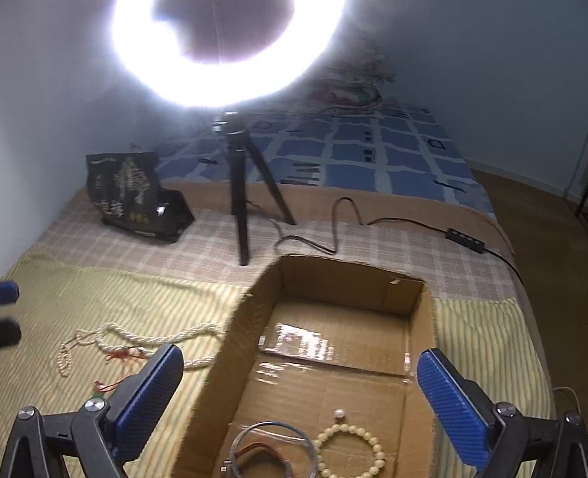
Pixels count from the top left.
From the open cardboard box at (x=429, y=325), how far is the black tripod at (x=239, y=183)? [centimeters] Round it. Digits only.

28

Does the camera see the open cardboard box at (x=429, y=325) at a greater distance than the black printed bag at (x=134, y=194)? True or false?

False

Estimate the true distance between point (x=240, y=392) and the black printed bag at (x=134, y=194). [centimeters] Round it. Digits only.

35

Can you tell if the black tripod at (x=239, y=183) is closer to the camera than point (x=94, y=84)? True or false?

True

Compute the depth of point (x=178, y=232) in camera coordinates. [centimeters] Round it. Digits only.

44

How far away from the viewer does point (x=282, y=238) sit? [centimeters] Round it. Digits only.

43

I'm trying to tell which is farther from the camera, point (x=77, y=184) or point (x=236, y=144).

point (x=77, y=184)

what is distance of point (x=240, y=392) to the camera
[centimeters] Round it. Digits only.

24

